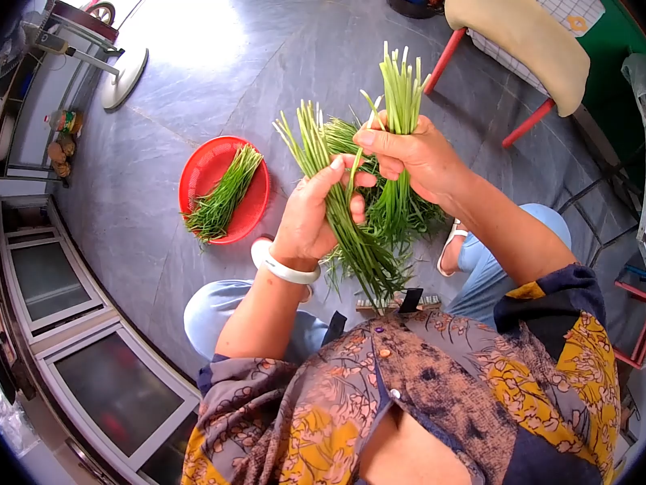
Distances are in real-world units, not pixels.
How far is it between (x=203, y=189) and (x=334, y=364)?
2.643 ft

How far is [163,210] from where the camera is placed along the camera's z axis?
2.788ft

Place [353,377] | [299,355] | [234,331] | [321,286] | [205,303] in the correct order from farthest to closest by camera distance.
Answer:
[321,286]
[299,355]
[205,303]
[234,331]
[353,377]

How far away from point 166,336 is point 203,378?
0.857 m

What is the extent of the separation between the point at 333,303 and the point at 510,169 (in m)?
0.745

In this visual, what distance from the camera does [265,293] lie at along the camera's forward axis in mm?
284

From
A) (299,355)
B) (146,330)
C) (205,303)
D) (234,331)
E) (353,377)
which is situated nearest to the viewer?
(353,377)

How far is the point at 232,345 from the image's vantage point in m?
0.279

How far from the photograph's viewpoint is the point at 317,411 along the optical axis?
0.677 feet

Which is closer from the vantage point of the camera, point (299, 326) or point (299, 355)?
point (299, 355)

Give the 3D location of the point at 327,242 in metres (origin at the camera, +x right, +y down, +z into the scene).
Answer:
(0.006, 0.000, 0.299)

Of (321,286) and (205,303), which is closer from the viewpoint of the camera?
(205,303)

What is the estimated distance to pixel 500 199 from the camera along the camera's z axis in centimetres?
21.1

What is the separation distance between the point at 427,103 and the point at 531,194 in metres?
0.477

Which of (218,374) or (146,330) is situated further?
(146,330)

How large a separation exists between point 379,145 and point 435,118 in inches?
23.50

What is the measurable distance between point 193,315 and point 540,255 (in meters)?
0.467

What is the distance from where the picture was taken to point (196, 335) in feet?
1.071

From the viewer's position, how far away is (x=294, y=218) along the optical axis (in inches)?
10.63

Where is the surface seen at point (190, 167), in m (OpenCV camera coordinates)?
(-0.466, -0.260, 0.759)

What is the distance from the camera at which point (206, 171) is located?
811mm

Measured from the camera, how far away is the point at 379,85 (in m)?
0.661

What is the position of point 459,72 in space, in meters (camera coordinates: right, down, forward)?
(0.463, -0.572, 0.599)
